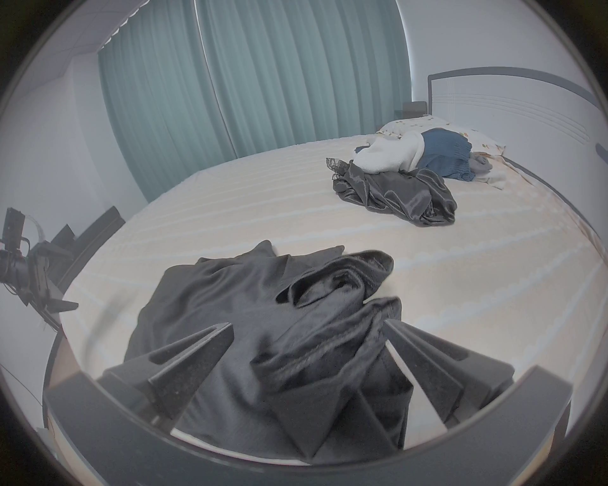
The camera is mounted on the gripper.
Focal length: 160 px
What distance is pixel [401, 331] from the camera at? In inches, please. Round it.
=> 3 inches
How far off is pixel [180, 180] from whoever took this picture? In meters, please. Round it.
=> 1.60 meters
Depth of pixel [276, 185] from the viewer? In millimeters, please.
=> 456 millimeters
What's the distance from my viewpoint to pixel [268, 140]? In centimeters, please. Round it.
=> 136 centimeters
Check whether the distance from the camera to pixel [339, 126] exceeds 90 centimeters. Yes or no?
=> Yes
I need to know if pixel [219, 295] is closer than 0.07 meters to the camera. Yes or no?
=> No
